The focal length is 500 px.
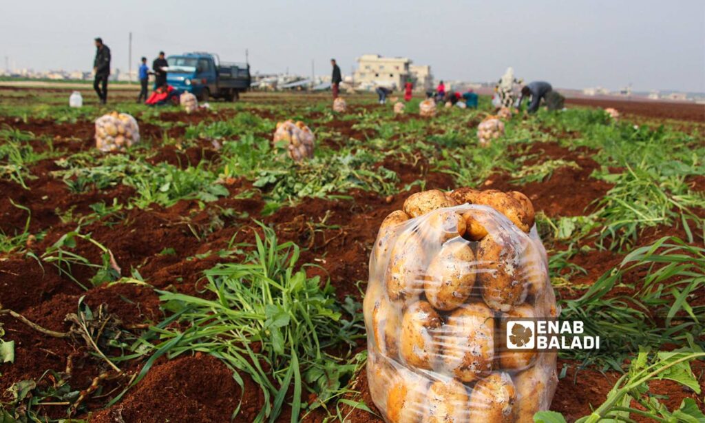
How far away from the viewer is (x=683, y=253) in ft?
9.29

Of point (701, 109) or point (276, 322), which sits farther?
point (701, 109)

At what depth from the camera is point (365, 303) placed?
1.87 metres

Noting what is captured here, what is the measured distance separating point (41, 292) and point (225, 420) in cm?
130

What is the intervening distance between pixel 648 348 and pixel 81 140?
7653mm

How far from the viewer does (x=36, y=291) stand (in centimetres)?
251

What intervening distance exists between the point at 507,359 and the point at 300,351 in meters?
1.06

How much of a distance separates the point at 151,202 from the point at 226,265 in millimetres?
1824

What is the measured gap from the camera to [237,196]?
171 inches

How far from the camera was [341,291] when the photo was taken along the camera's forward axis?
9.05ft

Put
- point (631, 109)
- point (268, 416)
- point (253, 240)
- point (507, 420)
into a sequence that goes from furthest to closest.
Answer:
point (631, 109) > point (253, 240) > point (268, 416) > point (507, 420)

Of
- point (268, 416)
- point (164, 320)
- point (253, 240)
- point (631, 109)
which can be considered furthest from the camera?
point (631, 109)

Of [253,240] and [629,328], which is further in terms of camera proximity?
[253,240]

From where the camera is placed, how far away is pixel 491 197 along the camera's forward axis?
72.6 inches

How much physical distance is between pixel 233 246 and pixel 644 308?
2.30 meters

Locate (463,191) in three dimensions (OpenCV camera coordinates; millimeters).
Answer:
(445, -79, 2020)

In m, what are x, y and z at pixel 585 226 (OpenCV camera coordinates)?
(1.72, 0.11, 3.69)

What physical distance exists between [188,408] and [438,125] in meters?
11.4

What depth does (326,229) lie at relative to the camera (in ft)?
11.9

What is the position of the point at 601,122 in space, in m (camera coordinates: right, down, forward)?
(6.19, -2.22, 12.48)

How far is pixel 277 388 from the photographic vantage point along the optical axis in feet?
6.93

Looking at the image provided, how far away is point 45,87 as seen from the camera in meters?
27.6

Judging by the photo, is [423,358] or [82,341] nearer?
[423,358]
